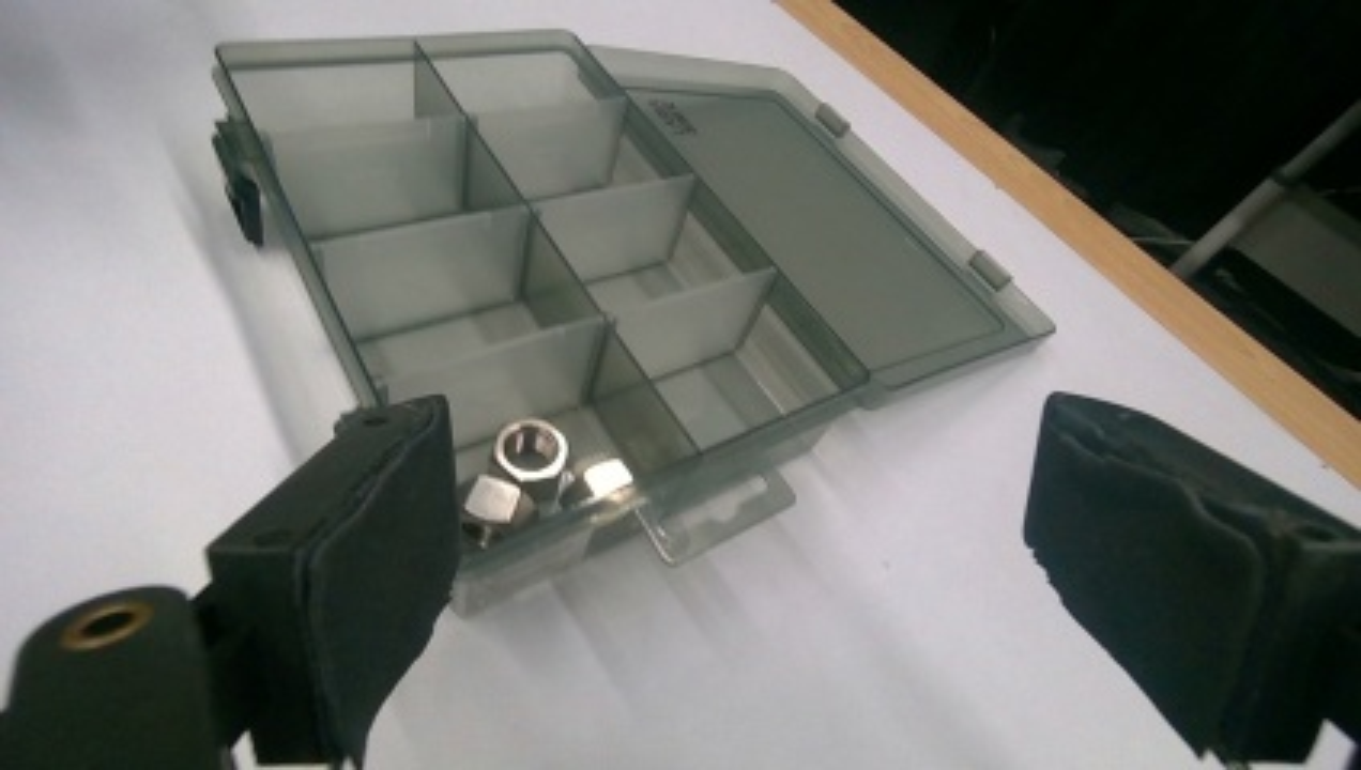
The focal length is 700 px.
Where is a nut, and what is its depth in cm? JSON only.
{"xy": [531, 444], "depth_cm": 20.2}
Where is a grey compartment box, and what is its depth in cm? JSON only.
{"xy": [617, 248], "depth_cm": 25.2}
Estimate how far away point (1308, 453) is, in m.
0.314
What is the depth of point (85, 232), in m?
0.214
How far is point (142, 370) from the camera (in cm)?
19.3
